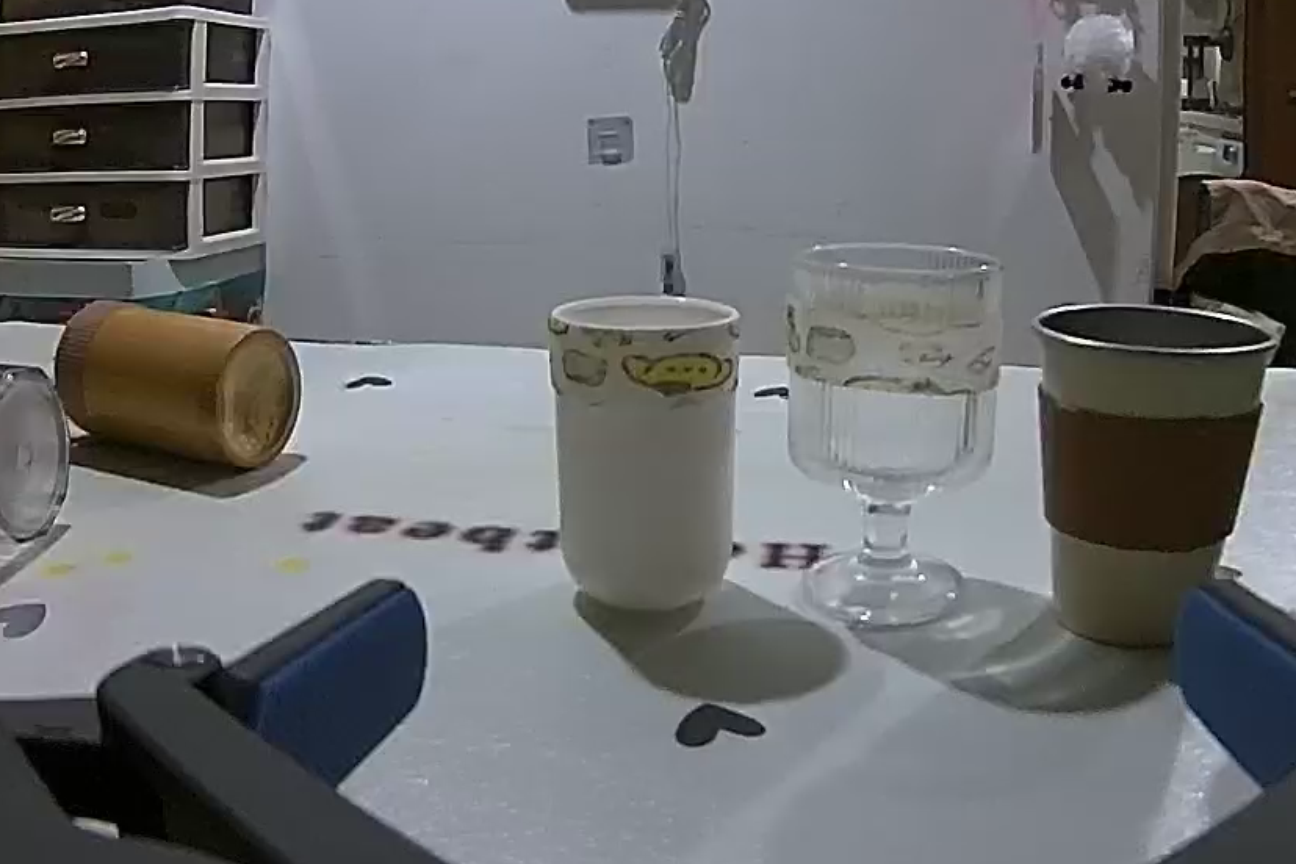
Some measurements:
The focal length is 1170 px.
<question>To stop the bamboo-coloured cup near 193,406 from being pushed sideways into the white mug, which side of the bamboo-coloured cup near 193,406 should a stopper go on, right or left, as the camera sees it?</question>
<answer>Right.</answer>
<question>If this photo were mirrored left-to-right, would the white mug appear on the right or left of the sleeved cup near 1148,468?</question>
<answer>Right.</answer>
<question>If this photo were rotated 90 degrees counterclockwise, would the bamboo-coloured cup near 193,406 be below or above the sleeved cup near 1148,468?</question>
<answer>Below.</answer>
